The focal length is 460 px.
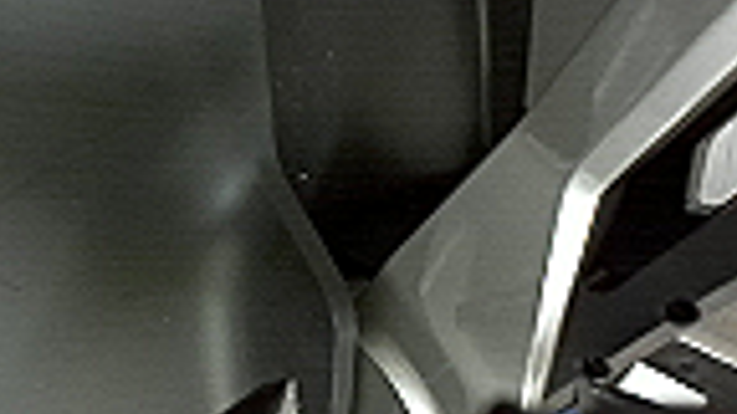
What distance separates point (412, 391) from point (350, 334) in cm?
3.1

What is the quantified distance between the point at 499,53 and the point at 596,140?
0.652 feet

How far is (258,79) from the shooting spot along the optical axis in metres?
0.176

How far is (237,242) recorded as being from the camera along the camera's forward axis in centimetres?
17.5

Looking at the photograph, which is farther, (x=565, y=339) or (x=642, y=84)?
(x=565, y=339)

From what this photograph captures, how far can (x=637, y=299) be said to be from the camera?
137mm

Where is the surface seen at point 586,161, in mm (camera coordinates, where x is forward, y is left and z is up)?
(134, -62, 13)

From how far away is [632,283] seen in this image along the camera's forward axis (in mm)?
137

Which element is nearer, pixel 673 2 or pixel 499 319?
pixel 673 2

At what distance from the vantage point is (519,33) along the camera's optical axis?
30.4 centimetres

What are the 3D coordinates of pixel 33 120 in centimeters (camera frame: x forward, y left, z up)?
(13.1, 9.9, 2.6)

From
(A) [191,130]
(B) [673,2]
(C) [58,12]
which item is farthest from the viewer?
(A) [191,130]

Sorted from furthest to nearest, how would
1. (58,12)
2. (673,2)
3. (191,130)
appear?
(191,130) > (58,12) > (673,2)

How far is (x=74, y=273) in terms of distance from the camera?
0.476 ft

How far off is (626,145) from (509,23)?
8.06 inches

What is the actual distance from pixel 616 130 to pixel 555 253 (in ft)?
0.130

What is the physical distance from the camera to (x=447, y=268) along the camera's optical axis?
165 mm

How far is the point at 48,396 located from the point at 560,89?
189mm

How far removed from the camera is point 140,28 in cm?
14.6

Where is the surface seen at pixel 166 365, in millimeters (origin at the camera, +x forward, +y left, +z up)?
(171, 78, -61)

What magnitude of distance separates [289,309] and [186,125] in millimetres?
78

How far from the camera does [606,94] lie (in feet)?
0.410

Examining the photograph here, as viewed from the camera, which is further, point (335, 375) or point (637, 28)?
point (335, 375)
